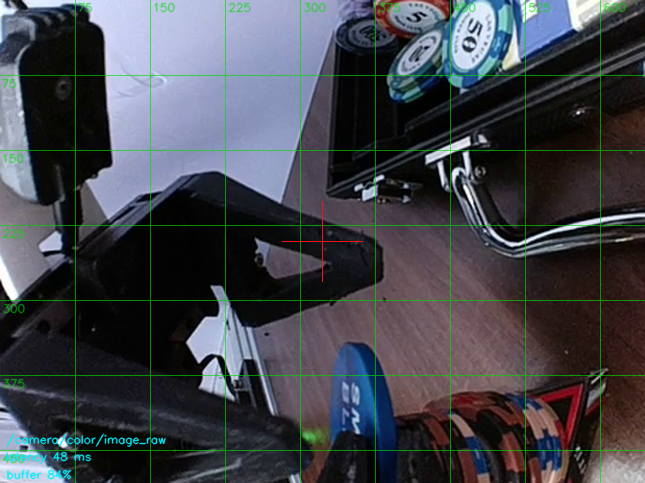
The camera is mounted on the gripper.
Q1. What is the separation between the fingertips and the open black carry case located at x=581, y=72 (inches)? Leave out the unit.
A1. 4

